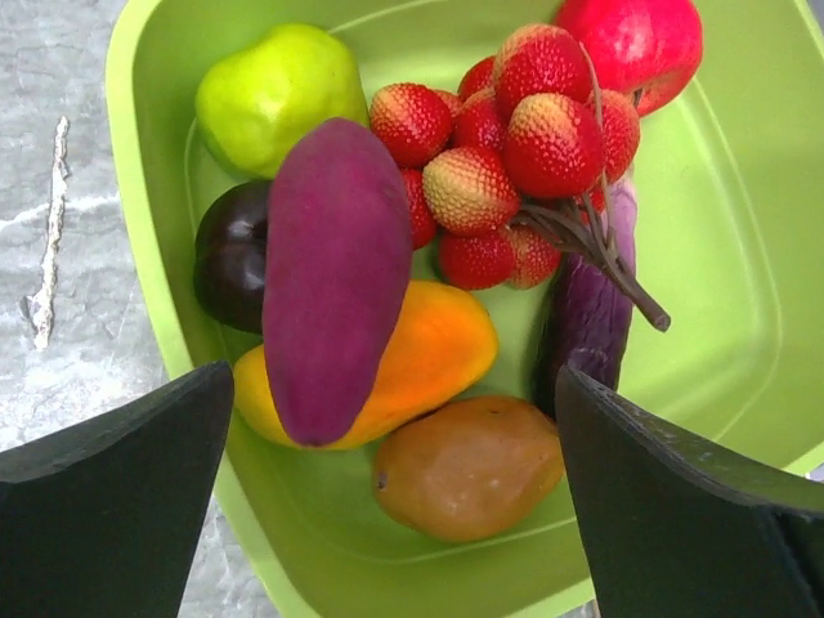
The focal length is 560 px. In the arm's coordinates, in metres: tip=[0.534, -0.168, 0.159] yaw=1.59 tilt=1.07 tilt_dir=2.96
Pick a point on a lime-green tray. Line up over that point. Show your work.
Lime-green tray: at (777, 370)
Where the gripper would land: (308, 382)
Offset right in the image ≈ 0.270 m
Offset up in the image ≈ 0.012 m
Image right, in the arm's axes = (cos(yaw), sin(yaw)) = (cos(1.59), sin(1.59)) = (-0.019, 1.000)
Image up, in the arm's axes = (-sin(yaw), cos(yaw)) = (-1.000, -0.019)
Move = offset right * image right + offset up * image up = 0.270 * (-0.019, 1.000) + 0.012 * (-1.000, -0.019) = (-0.017, 0.270) m
Goal = tip + move = (0.534, -0.168) + (-0.017, 0.270) = (0.517, 0.102) m
Length of the move = sqrt((-0.017)^2 + 0.270^2) = 0.271 m
Lined up before the move (within 0.02 m)? 0.271 >= 0.02, so no
